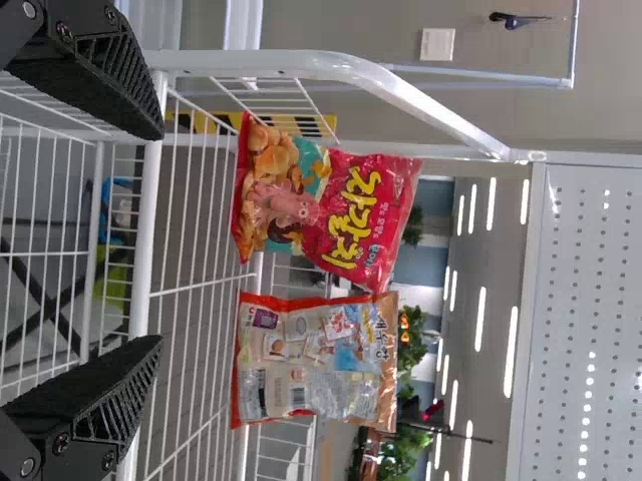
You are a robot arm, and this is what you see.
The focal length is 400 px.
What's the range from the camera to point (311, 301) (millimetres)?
488 mm
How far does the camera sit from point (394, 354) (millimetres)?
483 mm
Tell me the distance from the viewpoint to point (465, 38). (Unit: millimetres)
1449 mm
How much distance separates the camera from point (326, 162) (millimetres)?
456 mm
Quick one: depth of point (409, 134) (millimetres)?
1527 mm
